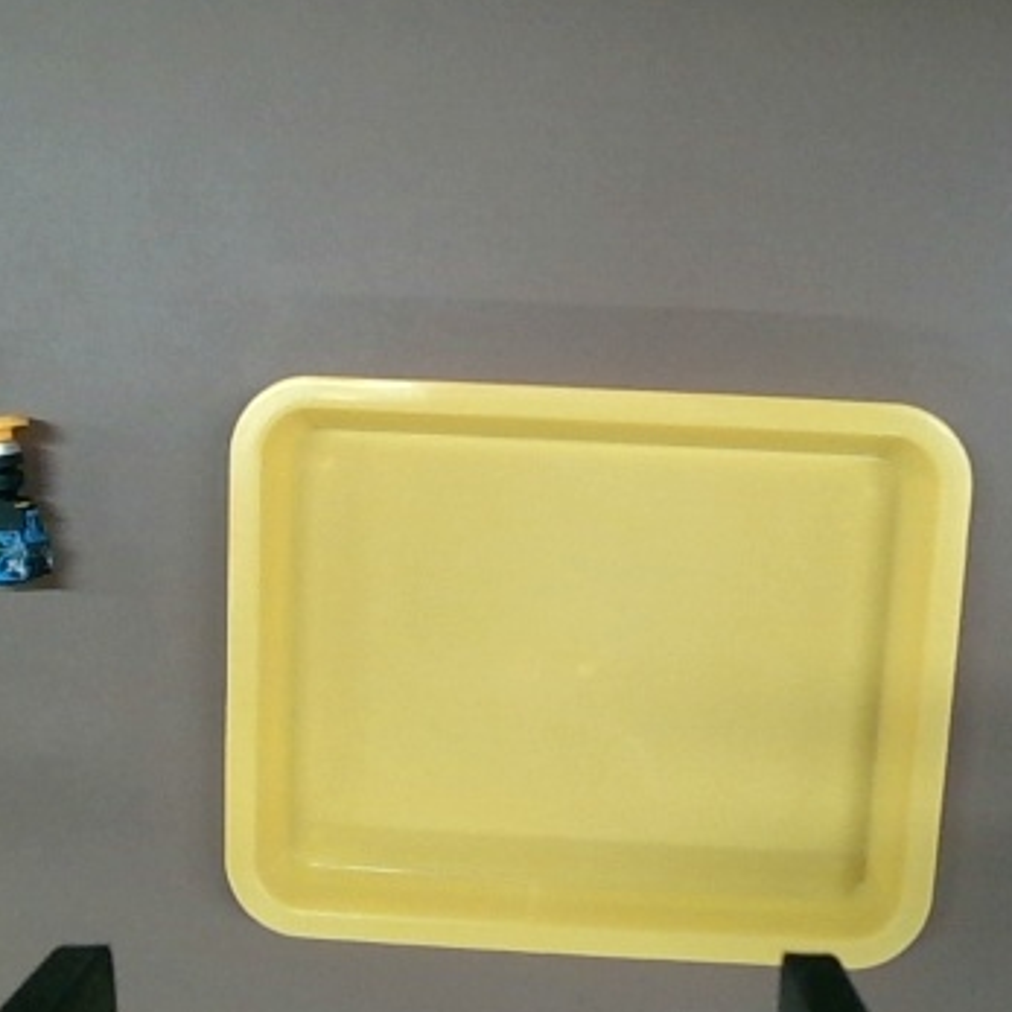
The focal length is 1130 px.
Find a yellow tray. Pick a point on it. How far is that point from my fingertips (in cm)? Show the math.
Where the fingertips would meet: pixel (460, 981), depth ≈ 16.4 cm
Yellow tray: pixel (596, 660), depth ≈ 54.6 cm
Ahead = object depth - fingertip depth = 54.6 - 16.4 = 38.2 cm
Right of the fingertips ≈ 4.0 cm
Down from the fingertips ≈ -1.6 cm
Distance = √(ahead² + right² + down²) = √(38.2² + 4.0² + (-1.6)²) = 38.4 cm
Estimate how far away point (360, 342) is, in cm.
53.1
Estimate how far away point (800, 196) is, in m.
0.52
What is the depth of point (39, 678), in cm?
55.8
